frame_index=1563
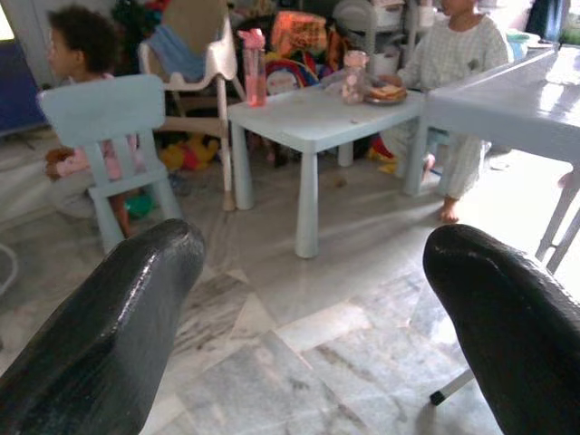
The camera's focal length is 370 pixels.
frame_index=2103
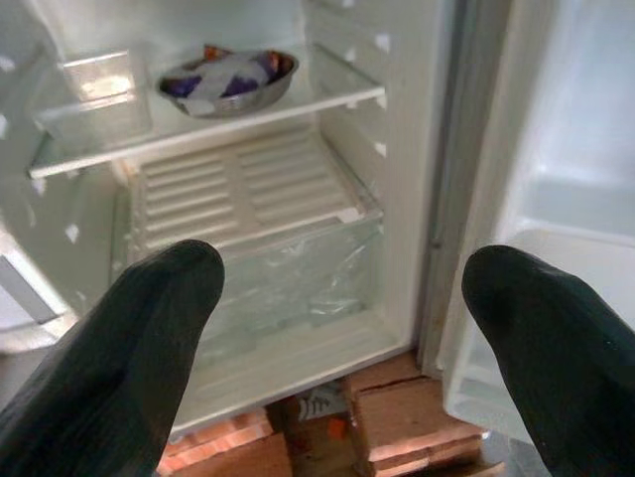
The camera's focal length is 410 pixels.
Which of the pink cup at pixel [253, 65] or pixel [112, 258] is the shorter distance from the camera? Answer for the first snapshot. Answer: pixel [112, 258]
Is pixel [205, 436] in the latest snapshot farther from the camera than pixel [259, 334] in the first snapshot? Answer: no
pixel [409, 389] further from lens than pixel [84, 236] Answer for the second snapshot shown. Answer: yes
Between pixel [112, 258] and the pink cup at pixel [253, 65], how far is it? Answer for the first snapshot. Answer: ~141.4 centimetres
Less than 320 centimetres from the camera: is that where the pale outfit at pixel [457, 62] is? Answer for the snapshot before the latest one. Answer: yes
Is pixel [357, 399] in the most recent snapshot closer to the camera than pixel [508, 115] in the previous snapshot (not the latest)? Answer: no
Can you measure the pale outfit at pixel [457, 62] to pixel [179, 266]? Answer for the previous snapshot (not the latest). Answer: ~172.7 centimetres
